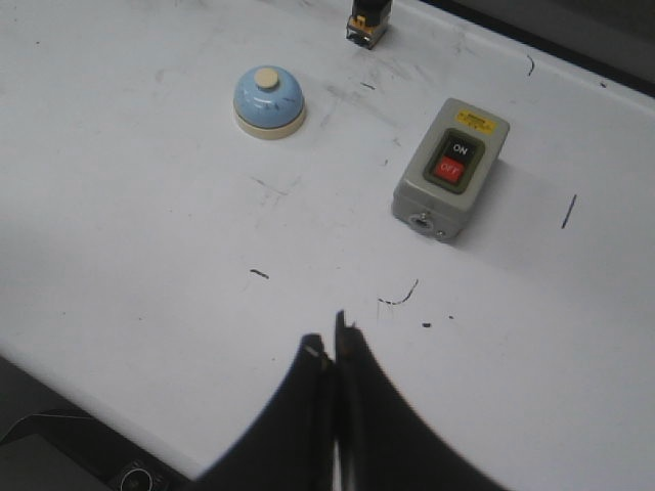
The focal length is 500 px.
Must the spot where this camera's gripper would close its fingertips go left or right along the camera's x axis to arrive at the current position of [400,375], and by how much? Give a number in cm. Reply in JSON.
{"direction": "right", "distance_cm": 5.0}

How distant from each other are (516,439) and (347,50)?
363mm

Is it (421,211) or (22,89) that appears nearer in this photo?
(421,211)

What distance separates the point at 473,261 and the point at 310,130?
0.584 feet

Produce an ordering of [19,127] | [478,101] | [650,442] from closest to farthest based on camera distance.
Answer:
[650,442] < [19,127] < [478,101]

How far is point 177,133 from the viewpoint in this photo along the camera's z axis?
434 millimetres

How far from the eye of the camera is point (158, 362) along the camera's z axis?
34.6 centimetres

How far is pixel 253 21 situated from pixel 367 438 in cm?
49.4

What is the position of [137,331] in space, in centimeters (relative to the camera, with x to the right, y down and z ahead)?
(-13.1, 6.9, 35.4)

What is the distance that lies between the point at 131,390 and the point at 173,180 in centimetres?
16.6

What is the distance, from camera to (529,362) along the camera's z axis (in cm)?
36.3

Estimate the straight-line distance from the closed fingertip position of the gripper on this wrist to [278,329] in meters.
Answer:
0.251

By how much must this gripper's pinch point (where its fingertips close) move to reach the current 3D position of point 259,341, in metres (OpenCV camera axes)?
(-0.049, 0.044, 0.241)

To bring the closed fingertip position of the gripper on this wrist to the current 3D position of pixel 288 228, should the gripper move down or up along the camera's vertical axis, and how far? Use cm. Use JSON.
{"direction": "up", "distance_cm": 3.6}

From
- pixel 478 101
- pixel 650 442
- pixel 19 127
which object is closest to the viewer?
pixel 650 442

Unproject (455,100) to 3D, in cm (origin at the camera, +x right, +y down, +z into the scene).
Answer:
(10.5, -10.6, 40.3)

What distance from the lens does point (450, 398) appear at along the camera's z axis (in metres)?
0.348

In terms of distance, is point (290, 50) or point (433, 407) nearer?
point (433, 407)

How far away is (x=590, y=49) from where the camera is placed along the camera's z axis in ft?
1.600

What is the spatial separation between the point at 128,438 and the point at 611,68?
52.4 centimetres

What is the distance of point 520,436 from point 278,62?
370 mm

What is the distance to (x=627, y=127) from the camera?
466 millimetres

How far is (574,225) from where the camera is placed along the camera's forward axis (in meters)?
0.416

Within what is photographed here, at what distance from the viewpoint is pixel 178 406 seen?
33.4cm

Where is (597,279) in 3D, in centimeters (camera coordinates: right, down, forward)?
(21.2, 3.6, 39.6)

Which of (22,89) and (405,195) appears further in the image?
(22,89)

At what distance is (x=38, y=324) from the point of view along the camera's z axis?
13.84 inches
